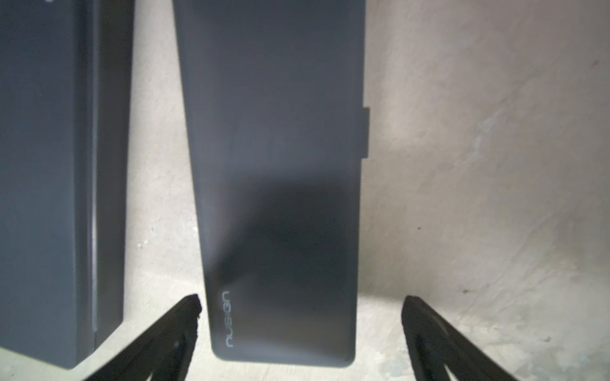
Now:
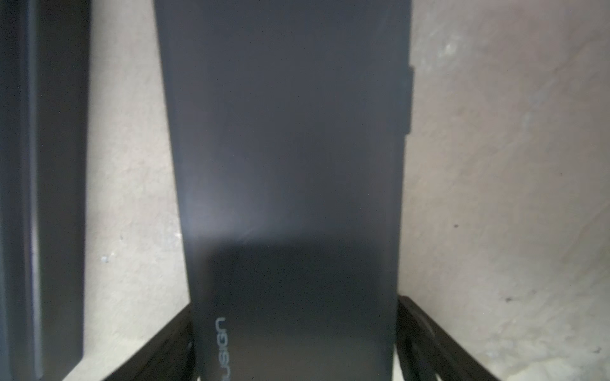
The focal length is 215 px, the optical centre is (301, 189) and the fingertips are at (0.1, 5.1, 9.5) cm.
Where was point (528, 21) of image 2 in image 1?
[478, 61]
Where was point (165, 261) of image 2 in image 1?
[185, 249]
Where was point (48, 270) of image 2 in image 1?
[102, 252]
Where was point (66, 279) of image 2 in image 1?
[113, 259]
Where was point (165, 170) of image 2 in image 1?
[186, 177]
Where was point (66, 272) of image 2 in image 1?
[113, 254]
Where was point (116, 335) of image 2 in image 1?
[147, 305]
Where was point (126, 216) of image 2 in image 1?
[156, 213]
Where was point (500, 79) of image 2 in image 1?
[455, 108]
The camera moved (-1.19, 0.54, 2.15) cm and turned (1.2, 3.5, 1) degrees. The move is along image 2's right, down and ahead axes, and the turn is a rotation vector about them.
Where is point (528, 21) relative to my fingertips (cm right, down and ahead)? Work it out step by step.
Same point in image 1: (478, 61)
Lens distortion: small
Without the rotation = (478, 61) rotated by (-1.2, -3.5, -1) degrees = (453, 70)
Shift in x = 453 - 528 = -75 px
Pixels from centre = 453 - 301 = 152 px
Depth = (focal length * move right - pixels from centre * move ahead) / shift = (215 * (-1.19) - 152 * 2.15) / (-75) = (-255.85 - 326.8) / (-75) = -582.65 / (-75) = 7.8 cm
Right of the camera ≈ 8.3 cm
Down from the camera ≈ -5.7 cm
Offset = (right, down, depth) - fingertips = (8.3, -5.7, 7.8) - (0.1, 5.1, 9.5) = (8.2, -10.8, -1.7) cm
Is that point where the fingertips would close? no
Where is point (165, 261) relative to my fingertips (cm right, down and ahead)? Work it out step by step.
Same point in image 1: (185, 249)
Lens distortion: small
Without the rotation = (185, 249) rotated by (-1.2, -3.5, -1) degrees = (168, 258)
Shift in x = 168 - 165 = 3 px, too small to triangulate
Estimated depth ≈ 9.7 cm
Right of the camera ≈ -6.2 cm
Down from the camera ≈ 3.1 cm
Offset = (right, down, depth) - fingertips = (-6.2, 3.1, 9.7) - (0.1, 5.1, 9.5) = (-6.3, -2.0, 0.2) cm
Is that point where the fingertips would close? no
